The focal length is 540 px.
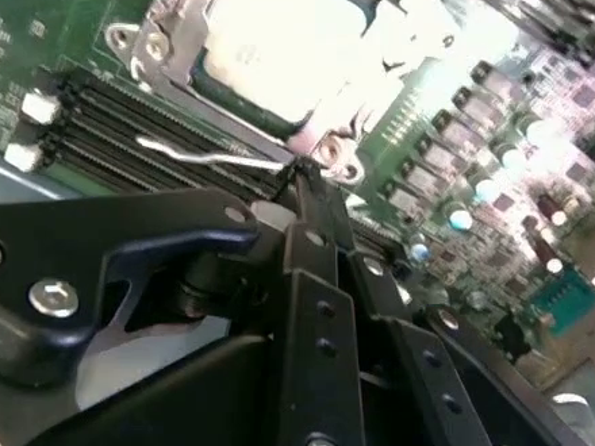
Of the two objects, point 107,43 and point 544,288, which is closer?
point 107,43

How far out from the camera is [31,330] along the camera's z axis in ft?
0.218

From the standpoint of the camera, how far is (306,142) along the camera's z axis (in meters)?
0.194

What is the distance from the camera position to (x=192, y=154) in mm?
200

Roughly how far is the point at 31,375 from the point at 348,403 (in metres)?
0.044

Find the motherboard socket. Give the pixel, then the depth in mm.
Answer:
(171, 43), 176 mm

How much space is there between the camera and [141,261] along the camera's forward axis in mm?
94

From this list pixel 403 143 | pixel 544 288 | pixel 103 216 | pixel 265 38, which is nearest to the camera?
pixel 103 216

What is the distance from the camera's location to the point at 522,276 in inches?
9.16

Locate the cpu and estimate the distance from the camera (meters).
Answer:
(292, 25), 0.171 meters

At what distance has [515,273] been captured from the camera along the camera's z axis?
232 millimetres

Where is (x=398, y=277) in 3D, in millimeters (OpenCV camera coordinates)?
(39, 21, 212)

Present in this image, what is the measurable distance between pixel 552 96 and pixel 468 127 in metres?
0.032

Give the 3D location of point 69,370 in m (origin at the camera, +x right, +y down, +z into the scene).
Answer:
(-0.032, 0.021, 0.073)

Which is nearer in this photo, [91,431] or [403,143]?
[91,431]

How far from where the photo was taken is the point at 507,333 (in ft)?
0.778

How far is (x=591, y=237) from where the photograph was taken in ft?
0.698

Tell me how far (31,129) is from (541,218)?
194mm

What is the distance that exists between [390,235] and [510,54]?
80 mm
